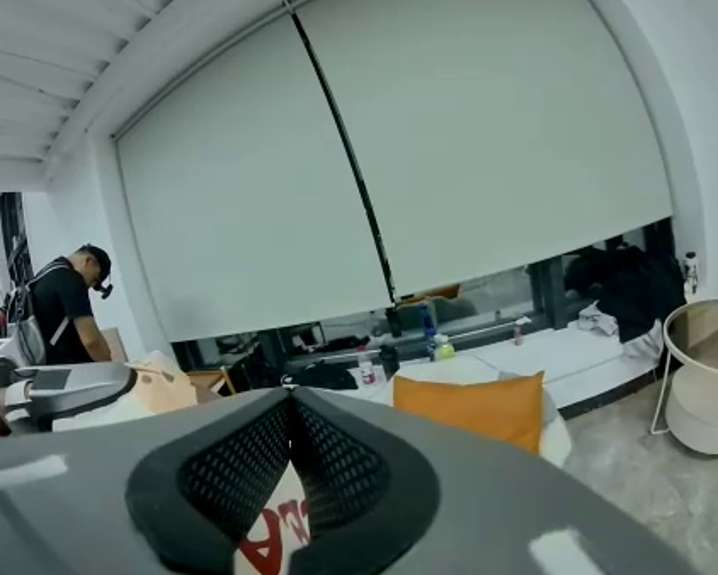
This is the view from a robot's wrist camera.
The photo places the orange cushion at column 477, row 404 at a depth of 77 centimetres.
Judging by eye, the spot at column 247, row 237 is 129 centimetres from the camera.
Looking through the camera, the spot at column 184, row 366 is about 172 centimetres away.
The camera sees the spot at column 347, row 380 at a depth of 130 centimetres.
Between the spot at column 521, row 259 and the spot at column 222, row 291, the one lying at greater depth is the spot at column 222, row 291.
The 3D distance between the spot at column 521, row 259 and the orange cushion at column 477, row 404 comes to 69 centimetres.
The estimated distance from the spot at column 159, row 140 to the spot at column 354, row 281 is 161 centimetres.
